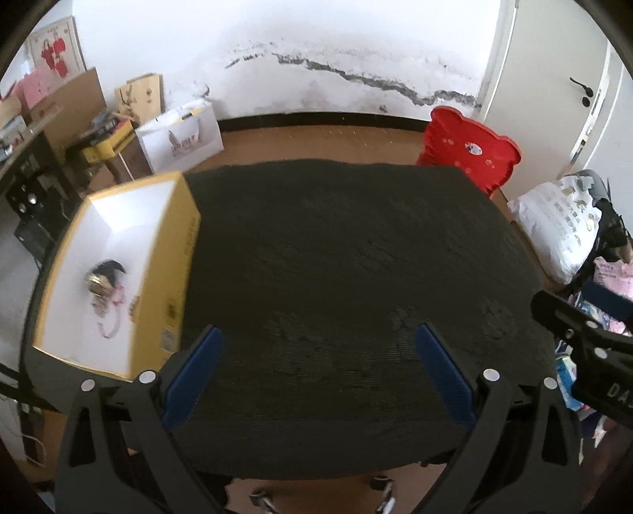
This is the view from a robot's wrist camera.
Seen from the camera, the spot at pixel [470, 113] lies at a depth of 53.6 in.
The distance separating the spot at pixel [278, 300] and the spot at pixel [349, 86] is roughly 59.6 in.
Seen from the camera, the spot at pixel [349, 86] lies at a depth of 49.9 in.
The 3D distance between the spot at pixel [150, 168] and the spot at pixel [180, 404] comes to 60.2 in.
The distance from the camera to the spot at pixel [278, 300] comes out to 12.9 in.
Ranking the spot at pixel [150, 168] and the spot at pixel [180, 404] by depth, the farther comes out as the spot at pixel [150, 168].
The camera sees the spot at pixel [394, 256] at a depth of 14.8 in.
